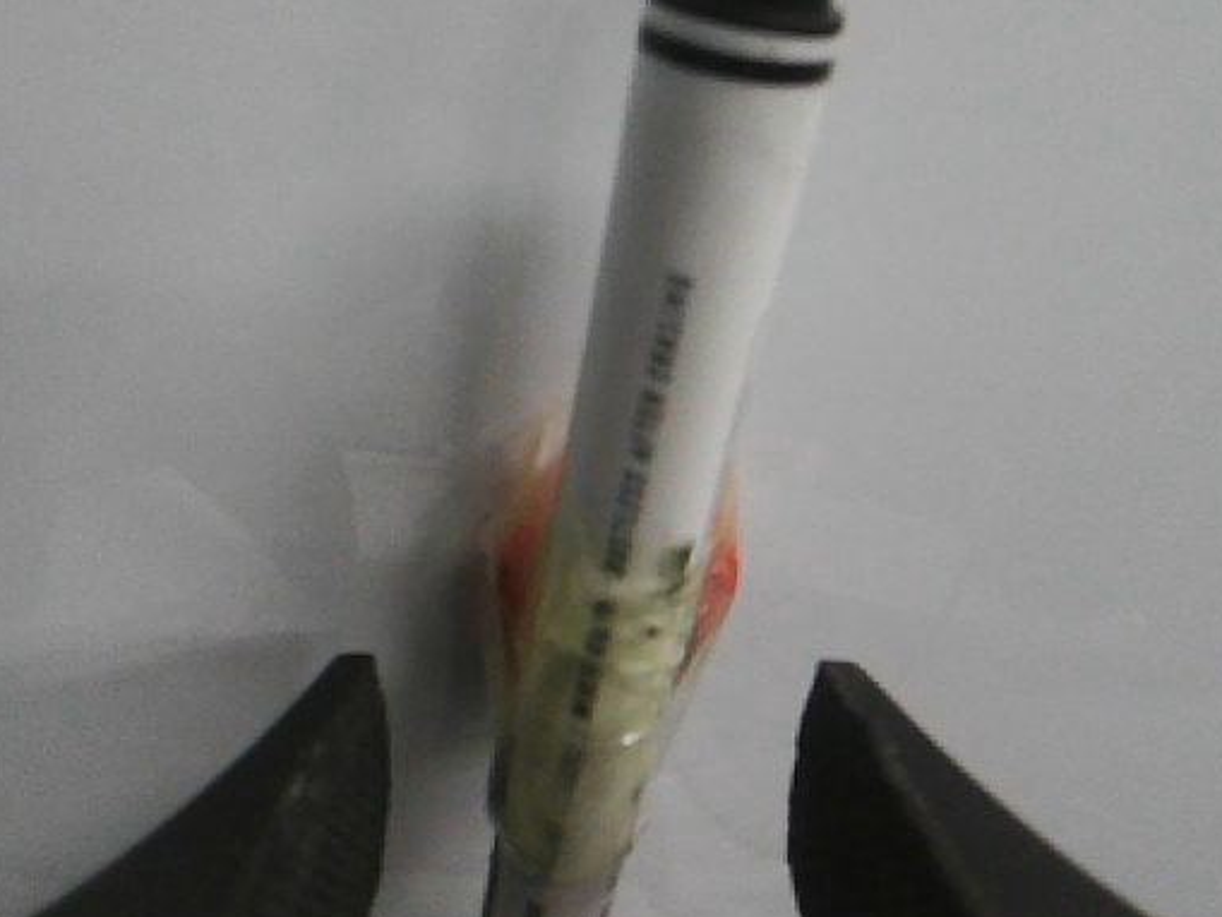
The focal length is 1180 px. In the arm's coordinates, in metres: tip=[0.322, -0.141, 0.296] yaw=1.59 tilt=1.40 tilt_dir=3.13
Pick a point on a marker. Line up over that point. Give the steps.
Marker: pixel (740, 20)
Going straight down, the gripper lands at: (591, 760)
Error right in the image: about -0.003 m
Error up in the image: about 0.010 m
Image right, in the arm's axes = (cos(yaw), sin(yaw)) = (cos(1.59), sin(1.59)) = (-0.019, 1.000)
Image up, in the arm's axes = (-sin(yaw), cos(yaw)) = (-1.000, -0.019)
Move = error right * image right + error up * image up = -0.003 * (-0.019, 1.000) + 0.010 * (-1.000, -0.019) = (-0.010, -0.003) m
Goal = tip + move = (0.322, -0.141) + (-0.010, -0.003) = (0.312, -0.144) m
Distance to move = sqrt((-0.010)^2 + (-0.003)^2) = 0.010 m
Lined up to begin with (within 0.02 m)? 0.010 < 0.02, so yes
